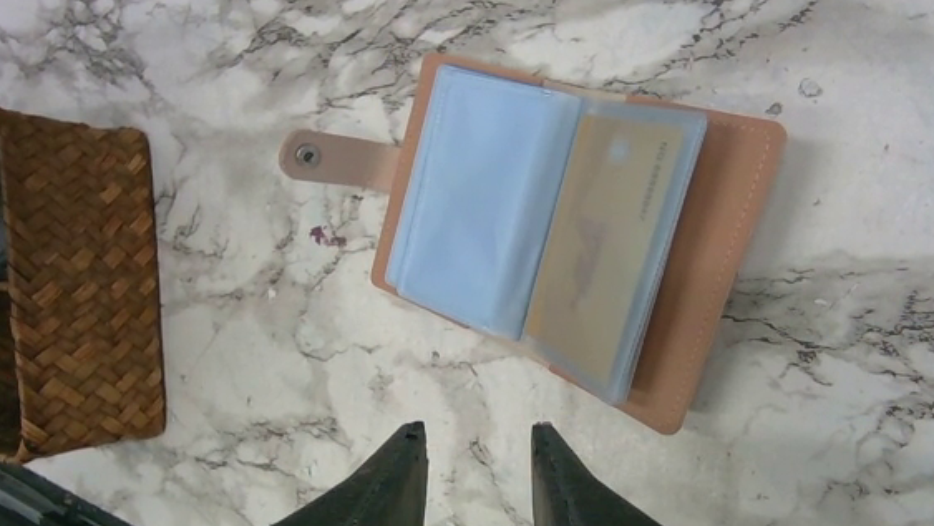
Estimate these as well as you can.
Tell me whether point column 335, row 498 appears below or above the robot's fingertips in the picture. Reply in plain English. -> Point column 335, row 498 appears below the robot's fingertips in the picture.
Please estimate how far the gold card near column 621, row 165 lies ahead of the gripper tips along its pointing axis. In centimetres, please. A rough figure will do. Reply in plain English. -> Along the tool axis, the gold card sits beyond the tool tip by 11 cm.
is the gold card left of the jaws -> No.
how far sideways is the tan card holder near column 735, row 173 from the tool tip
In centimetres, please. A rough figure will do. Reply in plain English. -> Taken left-right from the claw, the tan card holder is located 8 cm to the right.
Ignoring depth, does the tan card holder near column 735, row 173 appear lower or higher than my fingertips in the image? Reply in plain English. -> In the image, the tan card holder near column 735, row 173 appears higher than the fingertips.
